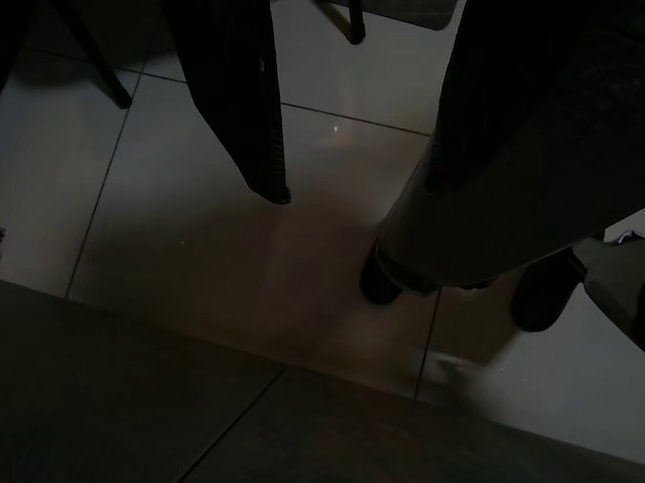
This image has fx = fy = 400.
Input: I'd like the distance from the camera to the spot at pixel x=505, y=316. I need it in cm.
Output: 56.5
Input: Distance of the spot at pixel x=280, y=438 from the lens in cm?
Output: 28.0
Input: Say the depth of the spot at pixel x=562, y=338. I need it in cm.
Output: 55.2
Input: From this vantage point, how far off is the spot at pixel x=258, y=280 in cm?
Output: 59.0
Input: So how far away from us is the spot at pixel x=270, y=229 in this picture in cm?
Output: 59.9
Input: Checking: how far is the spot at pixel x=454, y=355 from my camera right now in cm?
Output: 56.4
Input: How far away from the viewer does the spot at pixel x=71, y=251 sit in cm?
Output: 62.0
